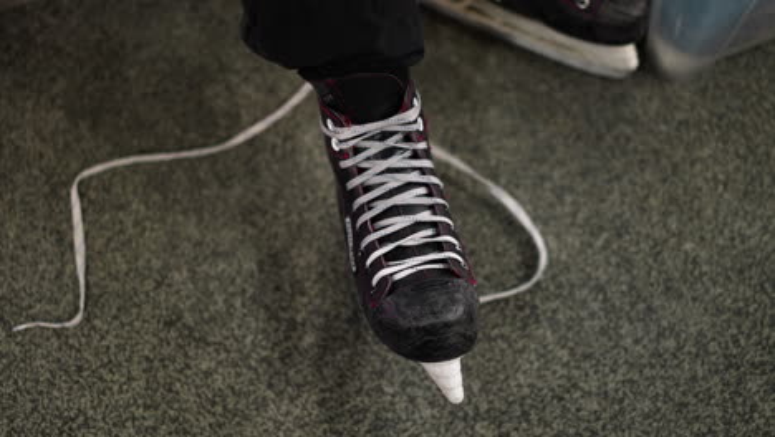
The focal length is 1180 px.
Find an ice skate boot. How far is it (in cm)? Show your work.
Location: (399, 225)
Edge pixels: (356, 76), (452, 401)
Apparent size = sqrt((452 - 356)^2 + (401 - 76)^2) = 339 px
Actual size: about 31.1 cm
Distance = focal length * actual size / apparent size = 1180 * 31.1 / 339 = 108.3 cm
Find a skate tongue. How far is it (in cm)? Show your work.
Location: (365, 95)
Edge pixels: (318, 95), (404, 96)
Apparent size = sqrt((404 - 318)^2 + (96 - 95)^2) = 86 px
Actual size: about 7.8 cm
Distance = focal length * actual size / apparent size = 1180 * 7.8 / 86 = 107.0 cm
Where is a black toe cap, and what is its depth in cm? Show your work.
Location: (429, 320)
Edge pixels: (373, 328), (476, 312)
Apparent size = sqrt((476 - 373)^2 + (328 - 312)^2) = 104 px
Actual size: about 9.3 cm
Distance = focal length * actual size / apparent size = 1180 * 9.3 / 104 = 105.5 cm
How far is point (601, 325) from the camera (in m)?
1.166
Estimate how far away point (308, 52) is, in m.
0.988
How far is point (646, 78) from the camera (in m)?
1.306
